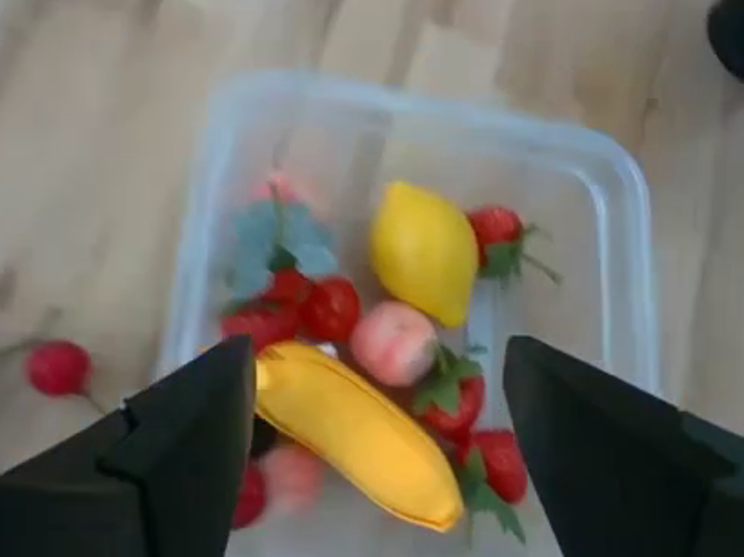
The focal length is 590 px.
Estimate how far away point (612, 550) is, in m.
0.07
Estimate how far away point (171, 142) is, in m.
0.26
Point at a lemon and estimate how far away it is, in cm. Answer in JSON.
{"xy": [424, 252], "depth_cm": 23.4}
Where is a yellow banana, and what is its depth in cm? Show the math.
Position in the image: (351, 434)
Edges: (334, 469), (387, 399)
Apparent span = sqrt((387 - 334)^2 + (469 - 399)^2) = 88 px
Real span ≈ 3.2 cm
Distance = focal length * real span / apparent span = 590 * 3.2 / 88 = 21.5 cm
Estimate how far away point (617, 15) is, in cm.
33.7
